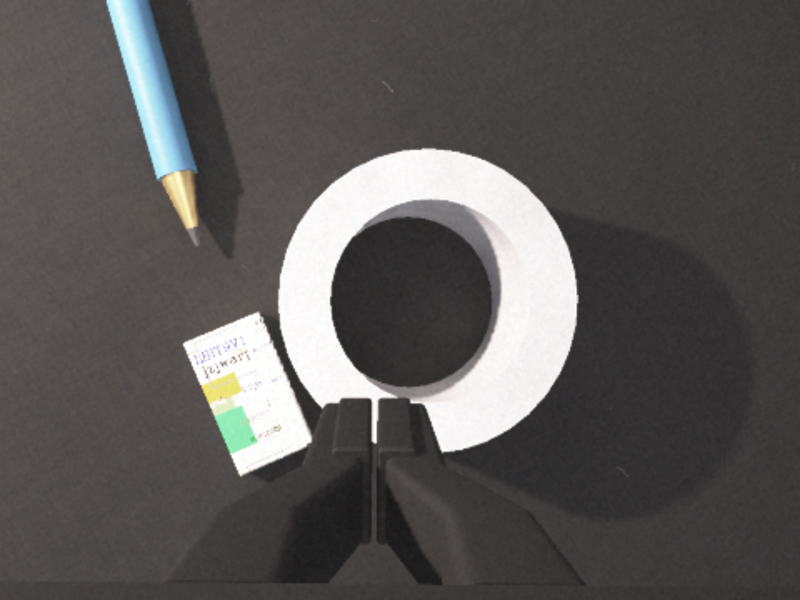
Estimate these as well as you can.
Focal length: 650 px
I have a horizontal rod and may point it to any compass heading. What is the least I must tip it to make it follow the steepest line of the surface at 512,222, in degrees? 1
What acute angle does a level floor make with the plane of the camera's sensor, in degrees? 9
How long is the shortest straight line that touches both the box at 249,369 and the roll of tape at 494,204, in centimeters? 0.6
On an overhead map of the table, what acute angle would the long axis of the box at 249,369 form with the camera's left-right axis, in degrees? 67
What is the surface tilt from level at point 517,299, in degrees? 90
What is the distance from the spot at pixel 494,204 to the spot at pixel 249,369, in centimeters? 11.9
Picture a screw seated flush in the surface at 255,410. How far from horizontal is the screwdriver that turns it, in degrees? 90
